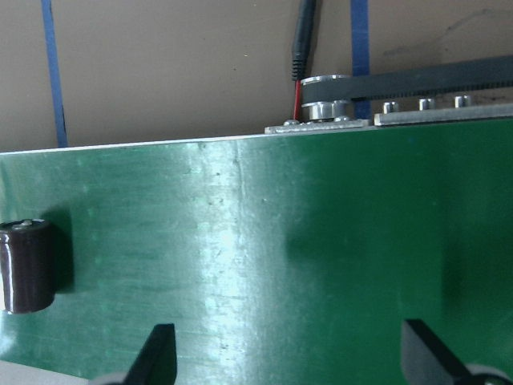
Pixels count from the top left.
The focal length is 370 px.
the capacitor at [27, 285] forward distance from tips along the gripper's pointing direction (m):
0.066
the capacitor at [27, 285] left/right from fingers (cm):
left: 15.3
